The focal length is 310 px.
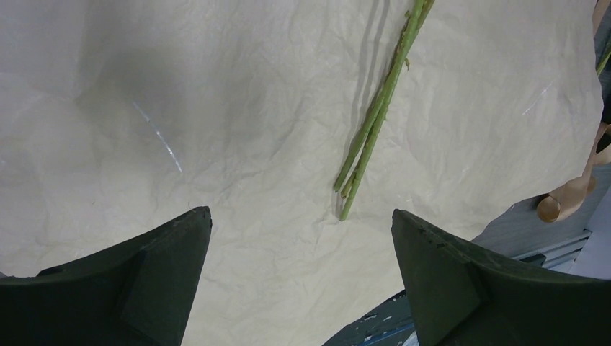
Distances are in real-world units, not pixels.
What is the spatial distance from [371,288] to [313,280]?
0.282 ft

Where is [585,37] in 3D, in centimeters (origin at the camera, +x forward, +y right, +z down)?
(33.6, 30.6, -14.8)

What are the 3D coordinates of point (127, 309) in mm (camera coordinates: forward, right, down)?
(79, -46, 35)

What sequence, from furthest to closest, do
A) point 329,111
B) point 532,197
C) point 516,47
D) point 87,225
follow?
point 532,197 > point 516,47 > point 329,111 > point 87,225

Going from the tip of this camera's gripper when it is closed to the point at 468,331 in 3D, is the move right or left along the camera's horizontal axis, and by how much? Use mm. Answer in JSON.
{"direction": "right", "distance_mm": 45}

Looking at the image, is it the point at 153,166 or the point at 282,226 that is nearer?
the point at 153,166

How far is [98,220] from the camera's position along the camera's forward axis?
17.3 cm

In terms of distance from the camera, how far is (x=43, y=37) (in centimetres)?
13.2

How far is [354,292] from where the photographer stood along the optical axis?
0.323 metres

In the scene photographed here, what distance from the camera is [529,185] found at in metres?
0.418

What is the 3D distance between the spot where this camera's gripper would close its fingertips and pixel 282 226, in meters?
0.094

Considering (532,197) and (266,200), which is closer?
(266,200)

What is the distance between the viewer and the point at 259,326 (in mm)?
273

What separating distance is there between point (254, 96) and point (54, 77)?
0.096 metres

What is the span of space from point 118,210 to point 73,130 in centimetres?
5.0

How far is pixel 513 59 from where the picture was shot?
0.960 ft

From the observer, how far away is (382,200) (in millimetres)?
284

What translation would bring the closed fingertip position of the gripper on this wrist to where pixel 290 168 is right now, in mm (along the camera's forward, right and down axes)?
(72, -7, -22)

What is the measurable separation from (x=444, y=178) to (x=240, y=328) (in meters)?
0.240

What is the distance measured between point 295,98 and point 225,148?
5.5 centimetres

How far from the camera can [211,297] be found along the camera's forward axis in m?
0.235

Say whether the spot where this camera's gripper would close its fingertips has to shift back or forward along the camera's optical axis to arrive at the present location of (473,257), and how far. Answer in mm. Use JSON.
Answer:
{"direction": "back", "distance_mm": 67}

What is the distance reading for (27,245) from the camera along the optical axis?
161 mm

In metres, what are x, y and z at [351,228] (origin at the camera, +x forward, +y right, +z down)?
(0.279, 0.041, 0.050)

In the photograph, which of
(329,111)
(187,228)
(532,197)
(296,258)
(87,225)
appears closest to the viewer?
(187,228)

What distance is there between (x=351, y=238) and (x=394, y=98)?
0.128m

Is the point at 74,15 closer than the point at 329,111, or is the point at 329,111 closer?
the point at 74,15
